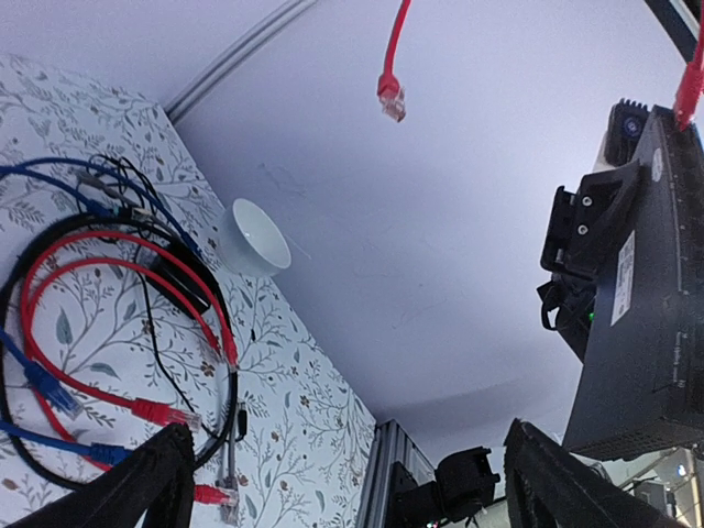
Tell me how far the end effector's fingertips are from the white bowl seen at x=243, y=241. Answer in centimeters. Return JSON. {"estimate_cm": 39.1}
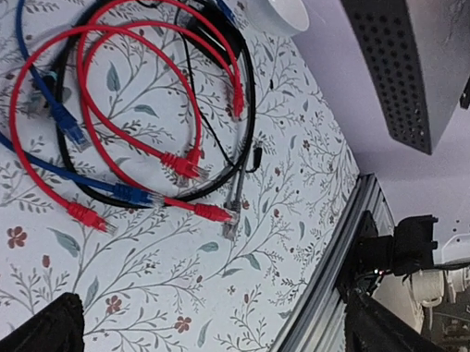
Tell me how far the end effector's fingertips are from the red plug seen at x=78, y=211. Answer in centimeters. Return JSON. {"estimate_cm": 17.2}
